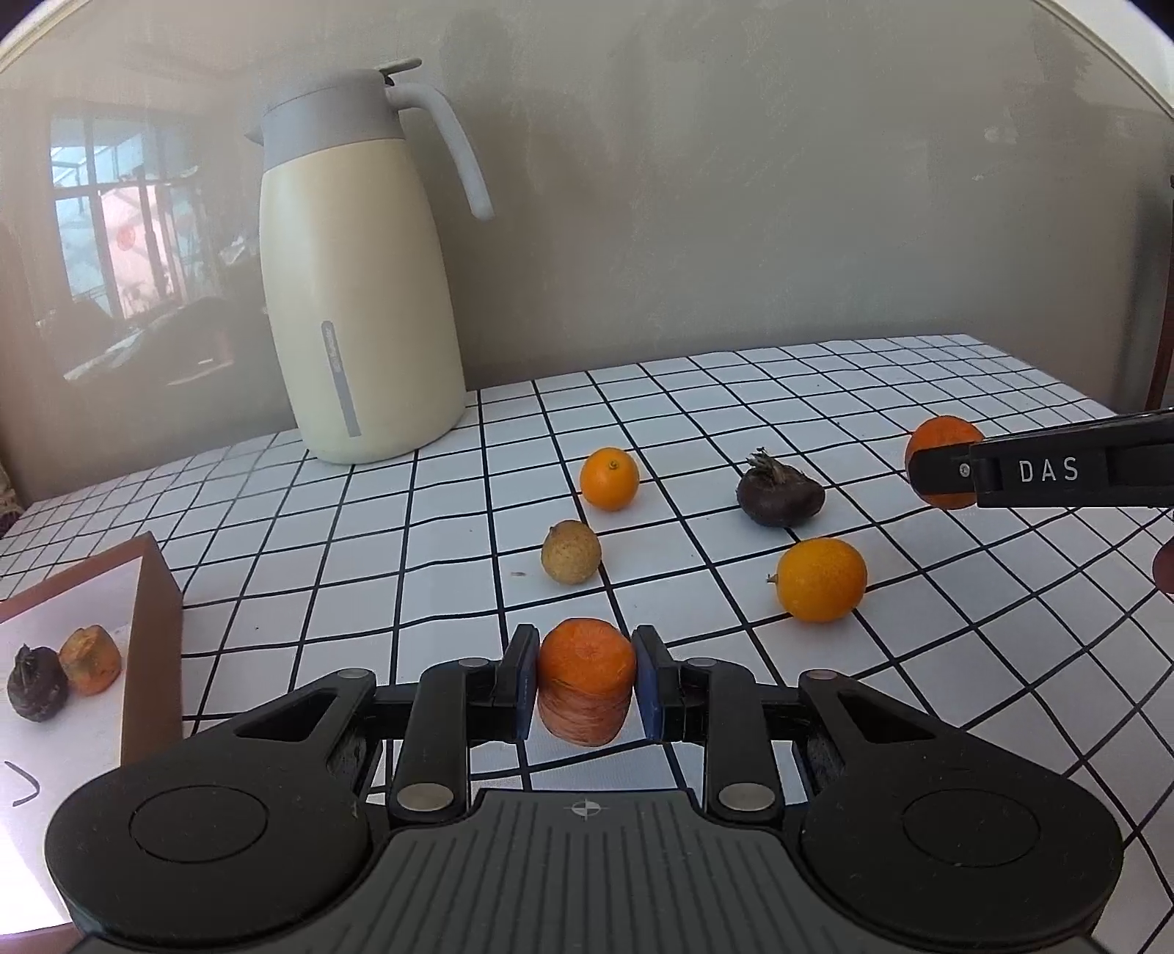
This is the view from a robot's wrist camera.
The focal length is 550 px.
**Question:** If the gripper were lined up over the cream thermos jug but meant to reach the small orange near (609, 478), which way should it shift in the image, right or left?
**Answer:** right

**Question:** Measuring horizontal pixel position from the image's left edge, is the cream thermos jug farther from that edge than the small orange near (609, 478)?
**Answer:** no

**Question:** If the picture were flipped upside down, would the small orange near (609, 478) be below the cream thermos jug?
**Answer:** no

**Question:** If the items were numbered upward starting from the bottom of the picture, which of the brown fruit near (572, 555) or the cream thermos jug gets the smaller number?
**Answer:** the brown fruit

